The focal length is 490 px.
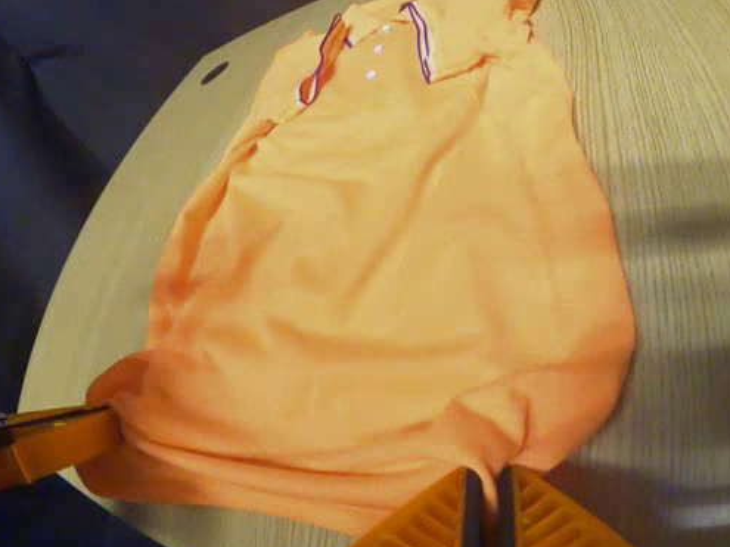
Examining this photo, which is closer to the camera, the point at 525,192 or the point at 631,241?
the point at 631,241

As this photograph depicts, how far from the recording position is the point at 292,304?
24.4cm

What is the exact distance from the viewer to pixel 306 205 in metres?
0.29

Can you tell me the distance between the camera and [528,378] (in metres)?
0.16

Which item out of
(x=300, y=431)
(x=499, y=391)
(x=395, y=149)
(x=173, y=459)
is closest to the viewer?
(x=499, y=391)

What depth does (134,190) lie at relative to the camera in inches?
20.86

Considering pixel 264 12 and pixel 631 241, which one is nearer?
pixel 631 241

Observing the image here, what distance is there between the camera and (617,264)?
16.7 cm

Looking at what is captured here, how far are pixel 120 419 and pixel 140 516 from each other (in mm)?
69

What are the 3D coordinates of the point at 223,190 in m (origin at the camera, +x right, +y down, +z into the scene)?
(-0.110, -0.070, 0.348)

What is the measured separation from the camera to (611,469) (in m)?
0.13

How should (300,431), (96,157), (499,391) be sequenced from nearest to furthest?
(499,391), (300,431), (96,157)

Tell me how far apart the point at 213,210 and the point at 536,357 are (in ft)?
0.87

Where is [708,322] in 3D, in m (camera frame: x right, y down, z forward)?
(0.121, 0.020, 0.137)

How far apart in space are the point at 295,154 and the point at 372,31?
0.624ft

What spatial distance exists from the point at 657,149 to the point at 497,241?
95mm

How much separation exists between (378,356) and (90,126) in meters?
0.80

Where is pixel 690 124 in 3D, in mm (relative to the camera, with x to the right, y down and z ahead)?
(156, -87, 184)

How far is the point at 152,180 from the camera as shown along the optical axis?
1.677ft

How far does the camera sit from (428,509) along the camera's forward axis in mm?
113

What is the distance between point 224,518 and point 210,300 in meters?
0.14

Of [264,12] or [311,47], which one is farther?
[264,12]

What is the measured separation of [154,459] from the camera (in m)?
0.23
